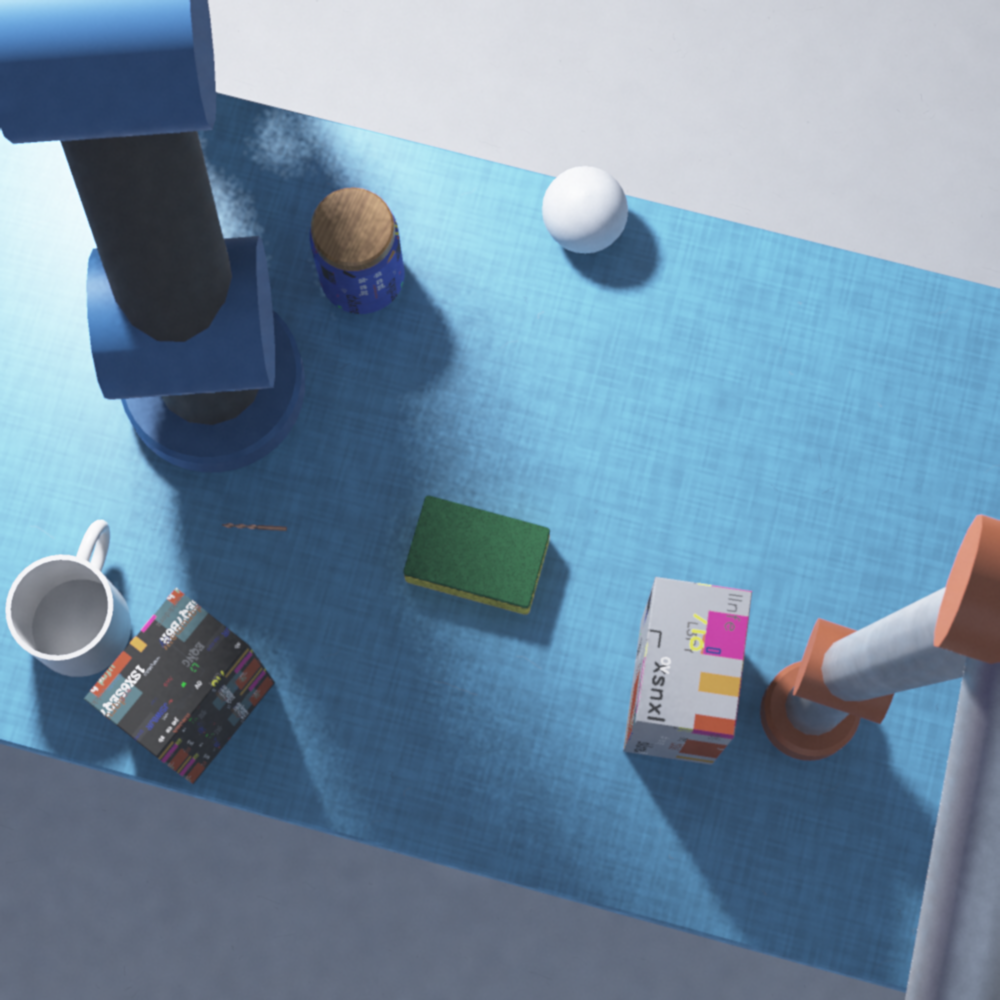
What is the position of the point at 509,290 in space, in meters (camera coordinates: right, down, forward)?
(0.007, -0.165, 1.633)

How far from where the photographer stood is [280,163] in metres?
1.659

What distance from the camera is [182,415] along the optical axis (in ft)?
5.119

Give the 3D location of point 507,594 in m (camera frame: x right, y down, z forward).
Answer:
(0.006, 0.070, 1.542)

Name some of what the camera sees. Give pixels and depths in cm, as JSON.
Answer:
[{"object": "ball", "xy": [585, 209], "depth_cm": 158.0}]

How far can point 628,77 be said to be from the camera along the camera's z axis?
7.860ft

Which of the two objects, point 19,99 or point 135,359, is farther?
point 135,359

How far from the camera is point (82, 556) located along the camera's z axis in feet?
4.967

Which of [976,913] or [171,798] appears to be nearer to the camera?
[976,913]

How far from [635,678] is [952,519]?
284 millimetres

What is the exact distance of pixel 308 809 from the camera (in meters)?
1.535

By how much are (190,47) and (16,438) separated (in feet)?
1.783

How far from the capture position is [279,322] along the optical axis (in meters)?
1.590

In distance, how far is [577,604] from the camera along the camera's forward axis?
1.571m

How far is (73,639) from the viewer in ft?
5.126

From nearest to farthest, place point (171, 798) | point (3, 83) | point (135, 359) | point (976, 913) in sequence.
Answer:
point (976, 913) → point (3, 83) → point (135, 359) → point (171, 798)

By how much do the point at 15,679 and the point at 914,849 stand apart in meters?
0.682

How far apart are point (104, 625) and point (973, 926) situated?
2.705ft
